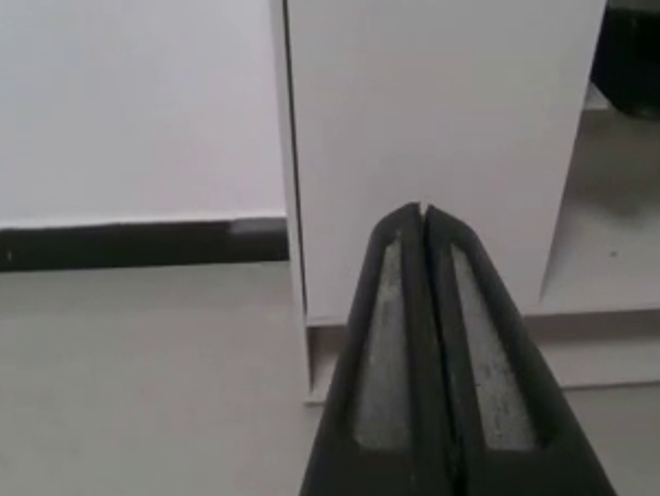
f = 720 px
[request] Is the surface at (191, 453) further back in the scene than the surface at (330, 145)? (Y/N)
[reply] Y.
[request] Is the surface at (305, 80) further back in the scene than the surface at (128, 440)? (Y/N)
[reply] N.
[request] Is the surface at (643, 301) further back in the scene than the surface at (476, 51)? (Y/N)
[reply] Y.
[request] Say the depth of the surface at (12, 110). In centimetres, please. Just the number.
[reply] 92.9
